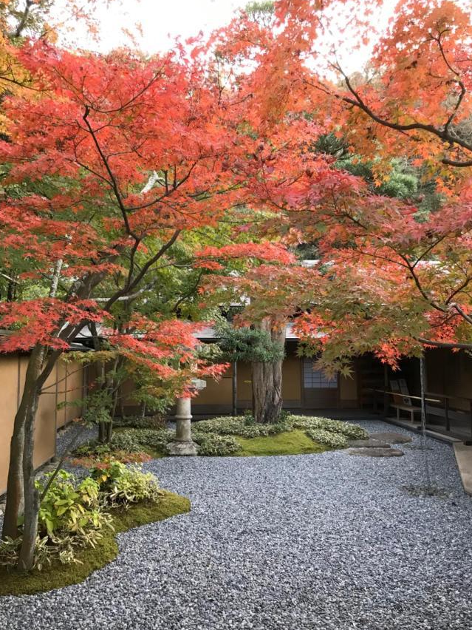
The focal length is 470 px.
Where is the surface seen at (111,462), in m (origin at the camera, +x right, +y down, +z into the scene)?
(-1.69, 2.01, 6.39)

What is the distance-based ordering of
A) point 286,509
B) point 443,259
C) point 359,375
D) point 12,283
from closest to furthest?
1. point 443,259
2. point 286,509
3. point 12,283
4. point 359,375

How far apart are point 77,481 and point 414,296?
5.70 meters

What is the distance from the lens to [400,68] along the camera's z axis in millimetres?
3575

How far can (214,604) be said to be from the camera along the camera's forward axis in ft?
12.2

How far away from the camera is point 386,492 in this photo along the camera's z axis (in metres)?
7.05

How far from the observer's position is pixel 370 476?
26.4 feet

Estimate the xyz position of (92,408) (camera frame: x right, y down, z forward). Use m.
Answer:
(-1.40, 0.91, 4.57)

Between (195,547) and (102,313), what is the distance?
2644 millimetres

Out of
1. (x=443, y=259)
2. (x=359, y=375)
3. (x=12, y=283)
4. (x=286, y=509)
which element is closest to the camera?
(x=443, y=259)

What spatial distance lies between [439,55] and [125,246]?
351cm

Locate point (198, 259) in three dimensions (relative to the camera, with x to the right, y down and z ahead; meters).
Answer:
(-0.54, -0.80, 6.74)

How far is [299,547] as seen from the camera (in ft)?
16.1

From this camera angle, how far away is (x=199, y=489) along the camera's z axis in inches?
284

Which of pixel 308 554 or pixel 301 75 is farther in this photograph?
pixel 308 554

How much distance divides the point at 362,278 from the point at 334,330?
2.25 feet

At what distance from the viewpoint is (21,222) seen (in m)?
4.46

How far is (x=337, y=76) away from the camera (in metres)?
4.16

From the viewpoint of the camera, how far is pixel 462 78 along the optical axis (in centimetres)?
366

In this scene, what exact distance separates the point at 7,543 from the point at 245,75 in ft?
17.1

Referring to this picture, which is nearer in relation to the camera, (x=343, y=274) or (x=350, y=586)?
(x=350, y=586)

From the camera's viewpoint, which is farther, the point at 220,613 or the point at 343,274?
the point at 343,274

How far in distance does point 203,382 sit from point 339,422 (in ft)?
14.8
